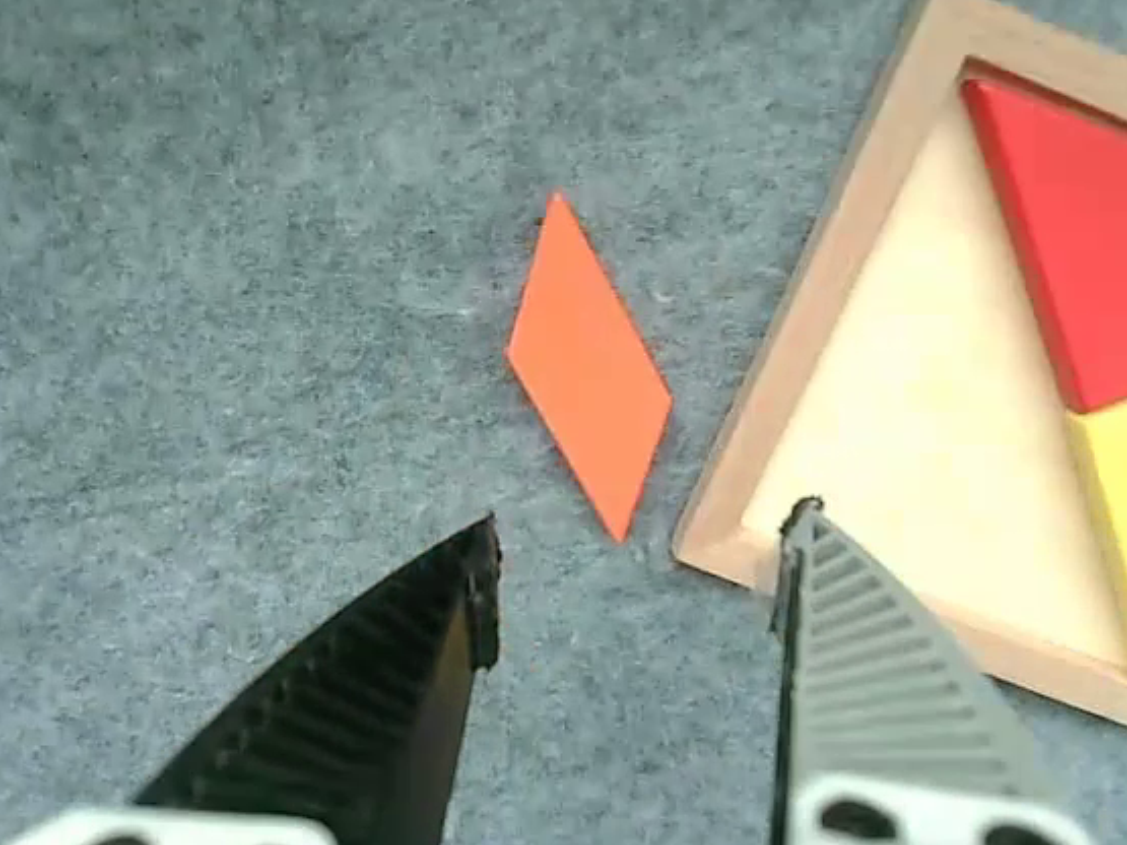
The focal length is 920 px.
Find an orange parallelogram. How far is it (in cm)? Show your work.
Location: (587, 370)
Edges: (529, 399), (641, 338)
Size in pixels = √((641 − 529)² + (399 − 338)²) = 128 px
Real size ≈ 2.6 cm
Distance = focal length × real size / size in pixels = 920 × 2.6 / 128 = 18.7 cm
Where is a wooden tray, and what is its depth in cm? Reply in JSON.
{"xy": [809, 313], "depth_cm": 17.9}
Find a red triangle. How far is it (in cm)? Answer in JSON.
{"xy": [1095, 230], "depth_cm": 17.0}
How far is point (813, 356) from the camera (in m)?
0.182
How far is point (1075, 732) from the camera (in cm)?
21.3
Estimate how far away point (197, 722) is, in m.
0.229
